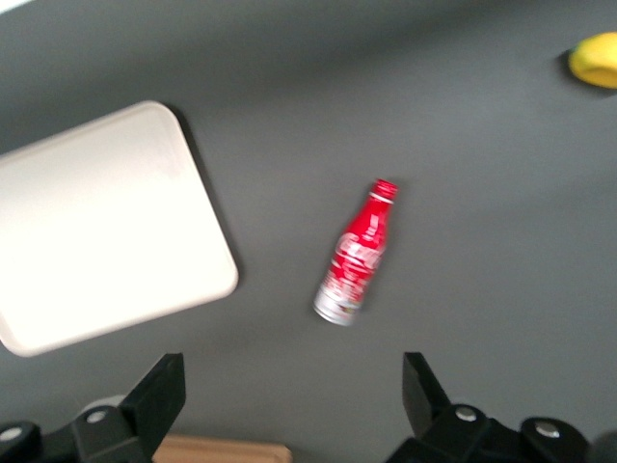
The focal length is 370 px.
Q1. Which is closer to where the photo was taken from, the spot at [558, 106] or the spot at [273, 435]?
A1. The spot at [558, 106] is nearer.

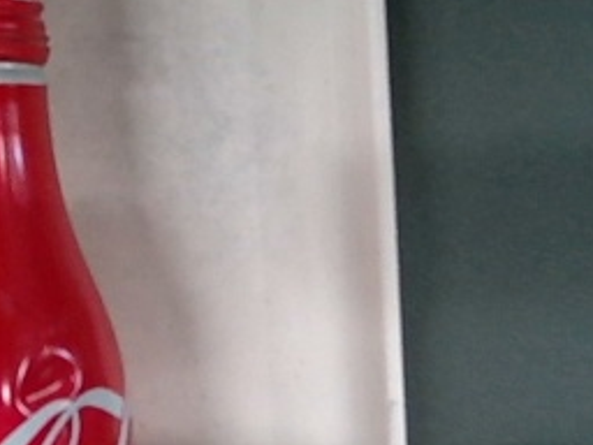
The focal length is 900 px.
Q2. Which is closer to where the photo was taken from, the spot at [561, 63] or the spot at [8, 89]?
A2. The spot at [8, 89] is nearer.

